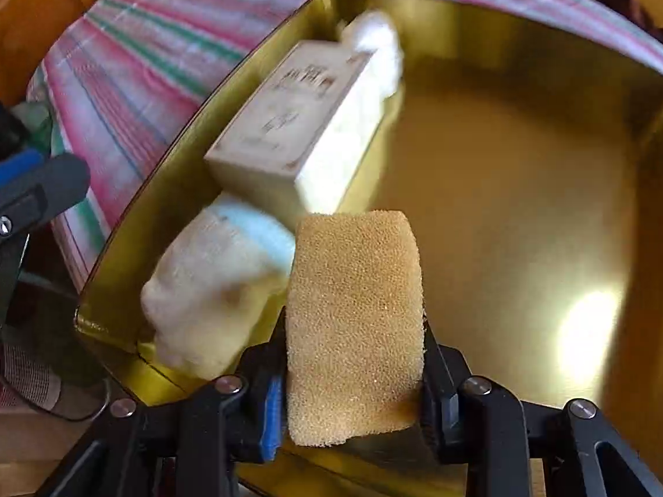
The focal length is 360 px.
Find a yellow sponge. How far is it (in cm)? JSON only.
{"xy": [356, 279], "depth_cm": 9.0}
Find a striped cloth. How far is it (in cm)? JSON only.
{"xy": [123, 79], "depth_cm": 28.9}
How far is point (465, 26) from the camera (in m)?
0.204
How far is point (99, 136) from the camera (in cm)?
25.1
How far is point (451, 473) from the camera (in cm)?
12.1
